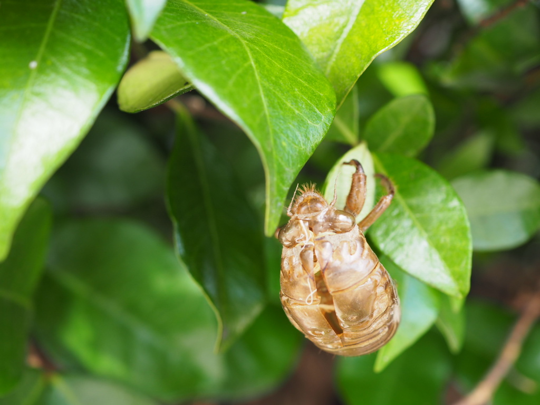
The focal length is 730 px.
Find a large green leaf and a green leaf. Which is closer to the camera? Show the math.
Large green leaf: pixel (215, 230), depth ≈ 13.0 cm
Green leaf: pixel (148, 318), depth ≈ 15.6 cm
Depths: 13.0 < 15.6
Closer to the camera: large green leaf
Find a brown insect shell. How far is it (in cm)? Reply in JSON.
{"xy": [341, 283], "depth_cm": 11.2}
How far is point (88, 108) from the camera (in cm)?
9.0
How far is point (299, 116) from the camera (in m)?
0.094
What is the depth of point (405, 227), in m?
0.112
